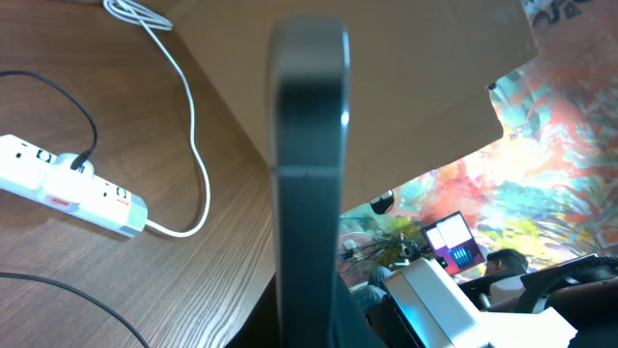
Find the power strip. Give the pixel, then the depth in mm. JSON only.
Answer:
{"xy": [72, 184], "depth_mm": 382}

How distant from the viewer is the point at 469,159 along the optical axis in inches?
92.39

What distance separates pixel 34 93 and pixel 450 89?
881mm

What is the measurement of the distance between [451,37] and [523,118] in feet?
5.990

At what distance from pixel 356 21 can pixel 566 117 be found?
2.174 meters

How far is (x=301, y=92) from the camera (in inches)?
1.65

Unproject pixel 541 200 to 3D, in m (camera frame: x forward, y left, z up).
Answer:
(2.423, -1.812, -0.198)

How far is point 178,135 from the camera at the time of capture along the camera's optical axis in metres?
0.688

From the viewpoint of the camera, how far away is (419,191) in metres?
2.490

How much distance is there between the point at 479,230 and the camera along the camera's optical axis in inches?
99.32

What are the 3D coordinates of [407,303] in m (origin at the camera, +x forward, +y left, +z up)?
(0.135, -0.042, -0.055)

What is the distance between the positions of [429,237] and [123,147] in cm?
235.8

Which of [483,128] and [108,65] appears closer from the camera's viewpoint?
[108,65]

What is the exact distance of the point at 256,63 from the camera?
2.881ft

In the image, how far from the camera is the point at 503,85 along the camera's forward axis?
2.123m

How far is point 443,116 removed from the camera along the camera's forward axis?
0.874 metres

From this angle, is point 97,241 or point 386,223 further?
point 386,223

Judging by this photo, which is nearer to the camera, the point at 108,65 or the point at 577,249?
the point at 108,65
